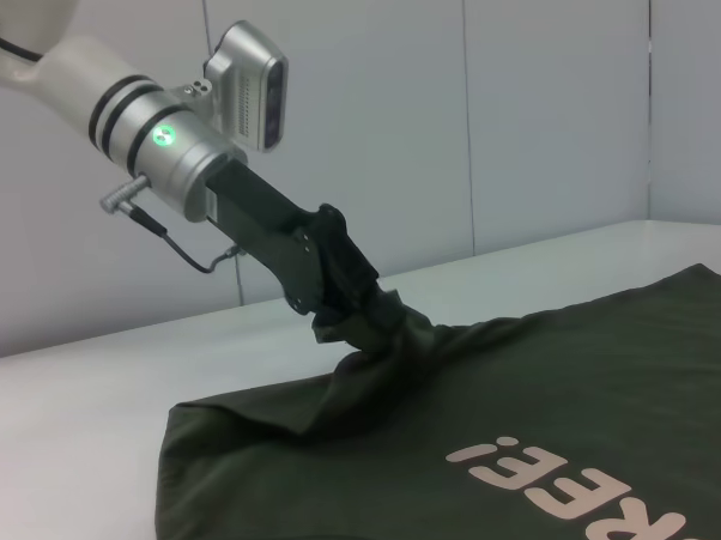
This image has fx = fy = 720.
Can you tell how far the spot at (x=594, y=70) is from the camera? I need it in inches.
The depth is 46.1 in.
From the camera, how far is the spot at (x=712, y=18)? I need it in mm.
I'd say 1118 mm.
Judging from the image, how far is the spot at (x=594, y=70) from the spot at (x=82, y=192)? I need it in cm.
Roughly 80.7 cm.
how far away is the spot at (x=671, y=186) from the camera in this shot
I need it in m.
1.232 m from the camera.
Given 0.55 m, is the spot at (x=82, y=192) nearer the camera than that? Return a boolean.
False
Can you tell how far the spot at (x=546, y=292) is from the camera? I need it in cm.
83.0 cm.
